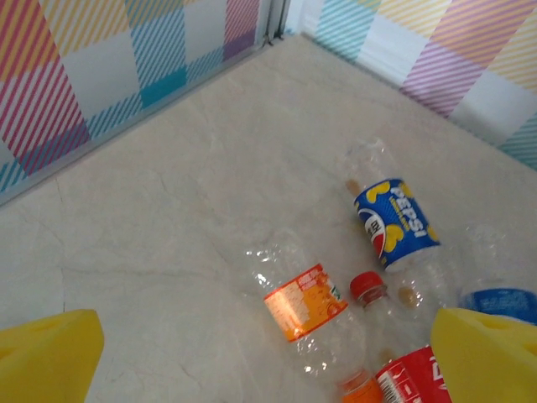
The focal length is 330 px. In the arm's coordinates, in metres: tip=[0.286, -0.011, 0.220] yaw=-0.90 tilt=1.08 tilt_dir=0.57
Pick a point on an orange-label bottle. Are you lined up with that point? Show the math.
Orange-label bottle: at (306, 301)
Spot straight below the gripper: (214, 395)
Offset right in the image ≈ 0.062 m
Offset up in the image ≈ 0.059 m
Image right, in the arm's axes = (cos(yaw), sin(yaw)) = (cos(-0.90), sin(-0.90)) = (0.622, -0.783)
Image up, in the arm's axes = (-sin(yaw), cos(yaw)) = (0.783, 0.622)
Move = offset right × image right + offset up × image up = 0.062 × (0.622, -0.783) + 0.059 × (0.783, 0.622) = (0.085, -0.012) m
Goal = tip + move = (0.286, -0.011) + (0.085, -0.012) = (0.371, -0.023) m
Distance to move = √(0.085² + (-0.012)²) = 0.086 m
Lined up (within 0.02 m)? 0.086 ≥ 0.02, so no
